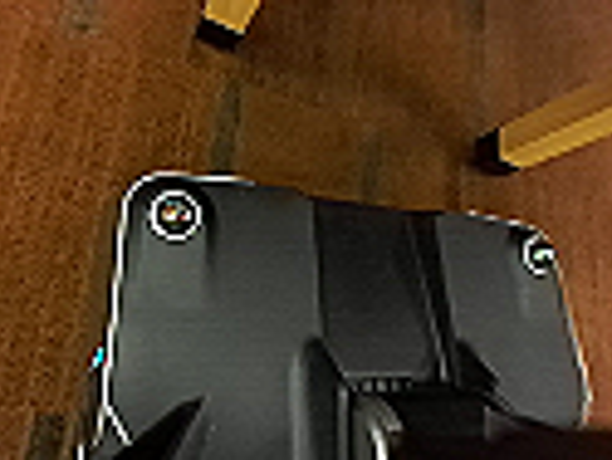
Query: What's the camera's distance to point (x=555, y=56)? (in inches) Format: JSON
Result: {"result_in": 53.2}
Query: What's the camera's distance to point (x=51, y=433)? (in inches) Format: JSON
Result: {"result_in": 24.9}
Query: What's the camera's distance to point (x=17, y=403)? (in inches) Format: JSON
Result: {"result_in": 24.5}
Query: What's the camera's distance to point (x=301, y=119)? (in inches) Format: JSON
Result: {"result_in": 36.4}
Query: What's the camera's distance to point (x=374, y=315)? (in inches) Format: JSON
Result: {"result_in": 22.6}
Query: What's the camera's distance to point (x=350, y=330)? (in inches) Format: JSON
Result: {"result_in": 21.8}
